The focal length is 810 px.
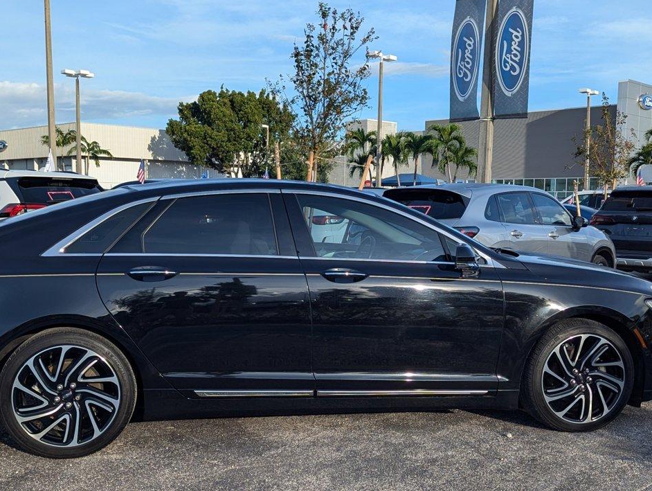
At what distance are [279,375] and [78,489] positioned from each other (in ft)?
4.10

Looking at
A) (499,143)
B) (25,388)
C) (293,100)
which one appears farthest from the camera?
(499,143)

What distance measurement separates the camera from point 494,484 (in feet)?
13.6

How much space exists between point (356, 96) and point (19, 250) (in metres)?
12.8

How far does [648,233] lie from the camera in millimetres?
12747

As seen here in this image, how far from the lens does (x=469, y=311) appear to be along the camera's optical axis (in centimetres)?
487

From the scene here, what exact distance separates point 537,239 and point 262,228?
5.91 metres

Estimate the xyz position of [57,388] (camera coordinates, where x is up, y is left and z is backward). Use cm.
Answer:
(-78, 147, -438)

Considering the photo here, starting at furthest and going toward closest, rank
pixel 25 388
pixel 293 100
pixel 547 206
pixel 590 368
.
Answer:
pixel 293 100
pixel 547 206
pixel 590 368
pixel 25 388

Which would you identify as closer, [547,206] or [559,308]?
[559,308]

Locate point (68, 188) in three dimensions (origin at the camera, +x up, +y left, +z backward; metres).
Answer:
(0.80, 3.59, -11.29)

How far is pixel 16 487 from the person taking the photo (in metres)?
4.02

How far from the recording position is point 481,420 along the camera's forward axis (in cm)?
531

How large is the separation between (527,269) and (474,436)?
1.08m

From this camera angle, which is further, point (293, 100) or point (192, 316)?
point (293, 100)

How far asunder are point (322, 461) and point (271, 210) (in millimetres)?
1497

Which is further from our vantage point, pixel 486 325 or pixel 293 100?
pixel 293 100

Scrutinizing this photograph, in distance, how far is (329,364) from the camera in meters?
4.69

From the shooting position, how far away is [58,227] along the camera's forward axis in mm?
4576

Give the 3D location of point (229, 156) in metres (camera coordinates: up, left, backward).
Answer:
(7.28, 7.91, -66.48)

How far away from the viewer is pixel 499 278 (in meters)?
4.96

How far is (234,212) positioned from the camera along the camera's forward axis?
4.82 m

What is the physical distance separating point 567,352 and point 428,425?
978 millimetres
